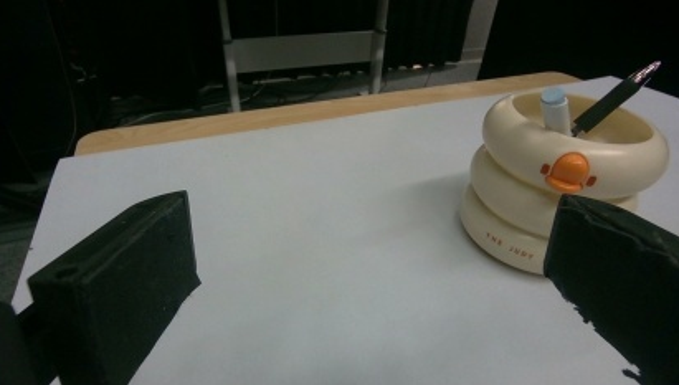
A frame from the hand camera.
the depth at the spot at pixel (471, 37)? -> 103.8 inches.
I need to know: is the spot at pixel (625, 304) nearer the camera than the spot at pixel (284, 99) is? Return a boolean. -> True
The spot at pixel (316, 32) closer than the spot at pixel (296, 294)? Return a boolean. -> False
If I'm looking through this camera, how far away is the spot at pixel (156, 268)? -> 2.8 inches.
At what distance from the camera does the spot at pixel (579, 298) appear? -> 2.9 inches.
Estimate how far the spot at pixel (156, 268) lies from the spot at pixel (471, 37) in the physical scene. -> 117.7 inches.
